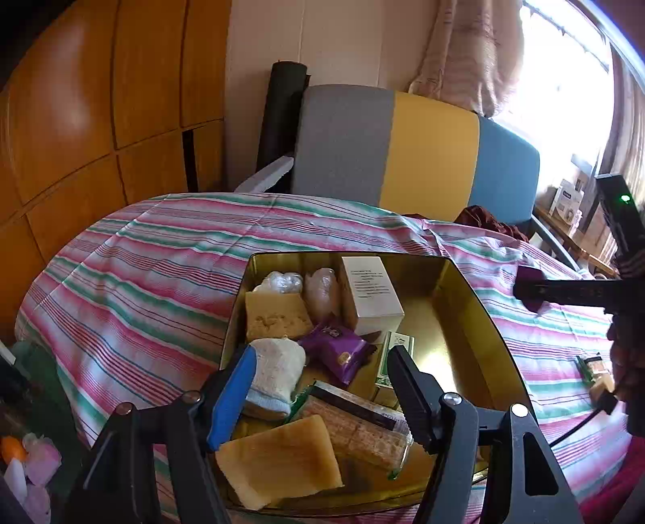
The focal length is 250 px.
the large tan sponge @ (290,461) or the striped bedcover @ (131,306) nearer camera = large tan sponge
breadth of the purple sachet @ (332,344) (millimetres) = 59
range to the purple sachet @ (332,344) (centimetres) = 22.7
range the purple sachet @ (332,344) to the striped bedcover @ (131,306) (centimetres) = 28.5
